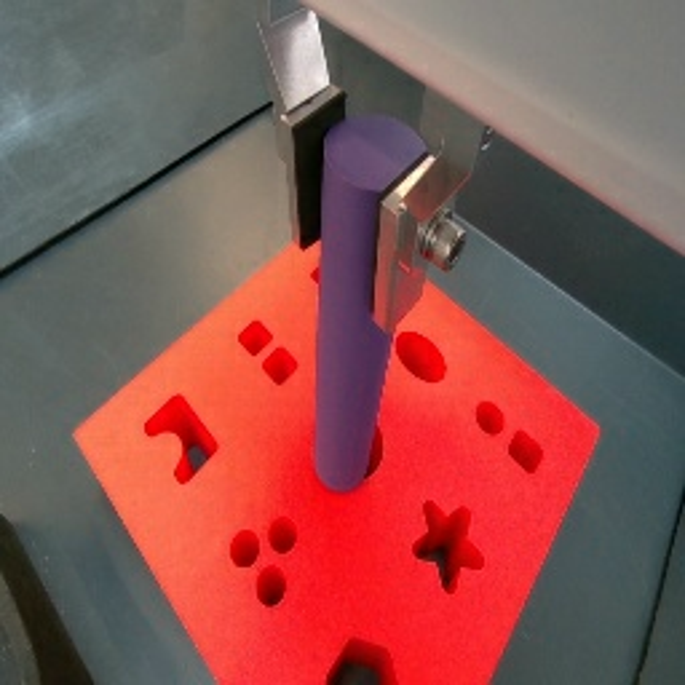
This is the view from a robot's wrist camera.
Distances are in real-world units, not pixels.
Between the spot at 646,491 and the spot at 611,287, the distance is 135 mm.
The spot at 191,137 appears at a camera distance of 454 mm.
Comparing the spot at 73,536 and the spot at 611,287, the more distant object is the spot at 611,287.
